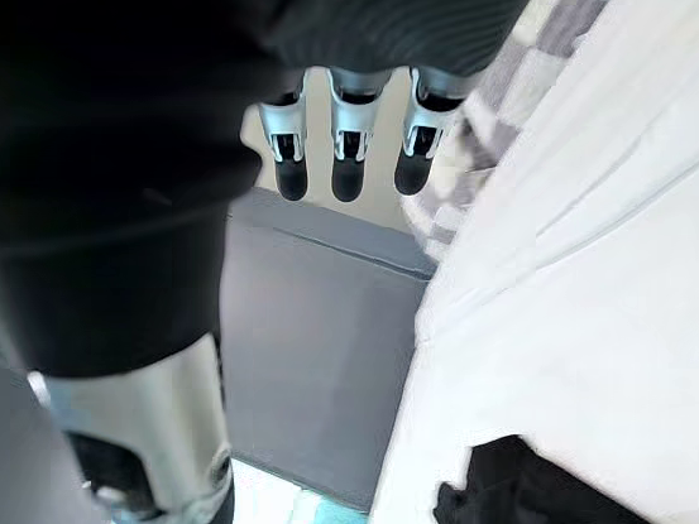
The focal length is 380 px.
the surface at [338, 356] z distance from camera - 1.338 m
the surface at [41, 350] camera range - 0.055 m
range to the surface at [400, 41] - 0.069 m
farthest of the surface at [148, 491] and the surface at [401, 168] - The surface at [401, 168]
